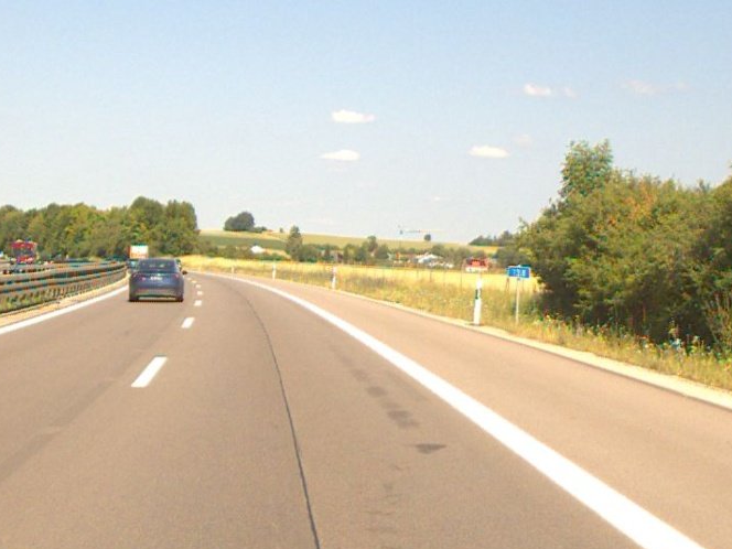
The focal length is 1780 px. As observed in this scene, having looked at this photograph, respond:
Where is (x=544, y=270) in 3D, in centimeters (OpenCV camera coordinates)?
(488, -11, 4898)

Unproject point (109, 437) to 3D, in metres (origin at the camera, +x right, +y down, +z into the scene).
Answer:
(-2.16, 1.31, 14.97)

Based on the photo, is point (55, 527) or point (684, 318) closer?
point (55, 527)

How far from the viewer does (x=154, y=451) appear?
14.1m

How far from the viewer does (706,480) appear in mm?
12626

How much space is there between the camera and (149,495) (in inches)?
446

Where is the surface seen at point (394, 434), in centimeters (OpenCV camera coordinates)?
(24, 133, 1548)

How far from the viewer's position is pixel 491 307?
48.4 m

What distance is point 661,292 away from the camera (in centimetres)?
3319

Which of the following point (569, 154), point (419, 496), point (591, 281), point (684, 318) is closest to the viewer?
point (419, 496)

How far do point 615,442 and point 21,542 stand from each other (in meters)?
6.83

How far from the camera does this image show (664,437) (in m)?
15.7

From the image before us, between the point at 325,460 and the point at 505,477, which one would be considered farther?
the point at 325,460

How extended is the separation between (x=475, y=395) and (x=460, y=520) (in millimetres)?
9514

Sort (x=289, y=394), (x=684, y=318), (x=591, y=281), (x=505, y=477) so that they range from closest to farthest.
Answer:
1. (x=505, y=477)
2. (x=289, y=394)
3. (x=684, y=318)
4. (x=591, y=281)

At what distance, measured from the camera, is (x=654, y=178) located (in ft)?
134

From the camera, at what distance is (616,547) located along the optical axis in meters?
9.63

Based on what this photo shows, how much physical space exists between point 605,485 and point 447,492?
1218mm

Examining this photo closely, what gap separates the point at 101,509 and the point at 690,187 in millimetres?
28893

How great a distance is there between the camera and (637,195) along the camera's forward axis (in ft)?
134

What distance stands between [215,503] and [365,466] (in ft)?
7.61

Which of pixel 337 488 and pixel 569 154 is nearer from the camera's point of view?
pixel 337 488

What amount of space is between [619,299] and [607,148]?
34.4 ft
